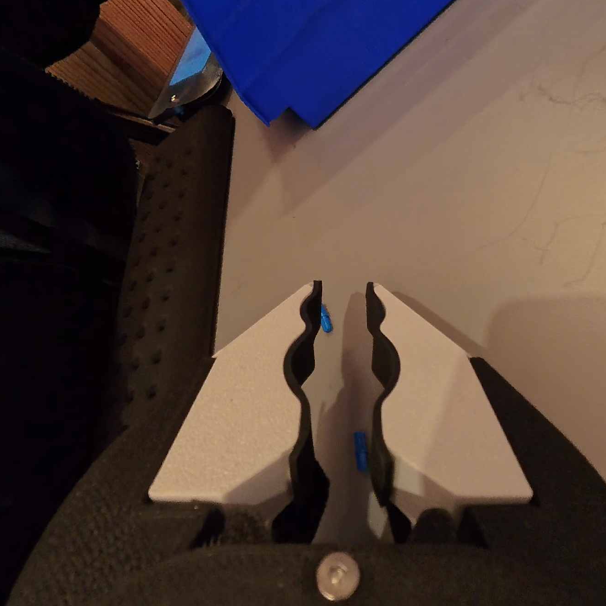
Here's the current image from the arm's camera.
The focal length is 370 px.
Input: Looking at this photo, what's the depth of point (519, 47)?
Output: 173 millimetres.
Input: how far between point (519, 47) and point (262, 418)
Output: 208 millimetres.
Input: Point (400, 424) from point (605, 455), distance?
Output: 82 millimetres.
Input: Depth estimate for point (400, 424), please.
Output: 73 millimetres.
